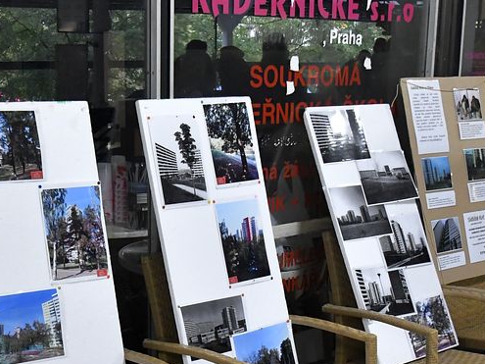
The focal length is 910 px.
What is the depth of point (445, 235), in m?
3.739
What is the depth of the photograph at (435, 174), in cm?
372.9
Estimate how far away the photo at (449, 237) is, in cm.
374.2
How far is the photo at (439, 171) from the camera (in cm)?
372.9
